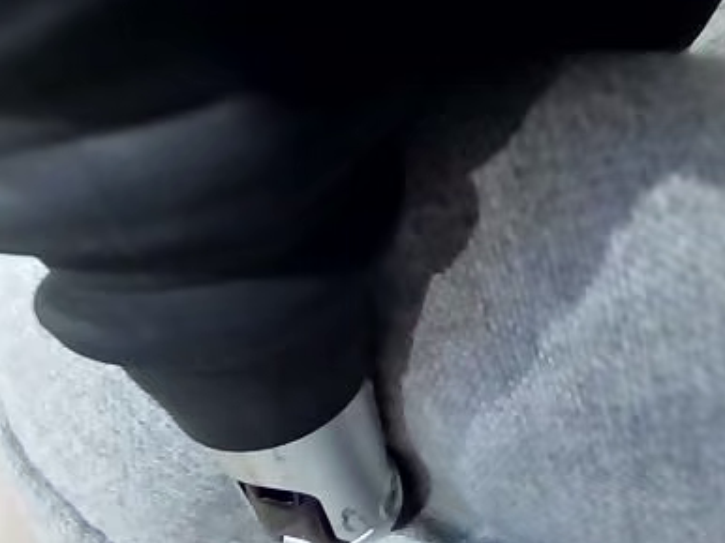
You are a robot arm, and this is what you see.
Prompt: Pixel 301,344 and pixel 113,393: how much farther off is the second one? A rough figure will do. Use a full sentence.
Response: Measured from the camera, pixel 113,393 sits behind pixel 301,344 by 0.03 m.

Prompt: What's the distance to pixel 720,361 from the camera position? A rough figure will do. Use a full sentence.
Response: Pixel 720,361 is at a depth of 0.05 m.

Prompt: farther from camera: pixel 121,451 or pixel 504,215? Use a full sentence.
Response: Of pixel 121,451 and pixel 504,215, the more remote from the camera is pixel 121,451.

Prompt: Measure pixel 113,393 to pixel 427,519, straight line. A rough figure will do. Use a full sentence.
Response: Pixel 427,519 lies at a distance from pixel 113,393 of about 0.06 m.

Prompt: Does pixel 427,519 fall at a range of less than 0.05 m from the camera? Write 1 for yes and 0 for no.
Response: 0

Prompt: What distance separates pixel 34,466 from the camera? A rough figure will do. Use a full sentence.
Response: The distance between the camera and pixel 34,466 comes out to 0.11 m.

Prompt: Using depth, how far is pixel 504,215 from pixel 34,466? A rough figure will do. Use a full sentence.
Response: The estimated distance from pixel 34,466 to pixel 504,215 is 0.10 m.

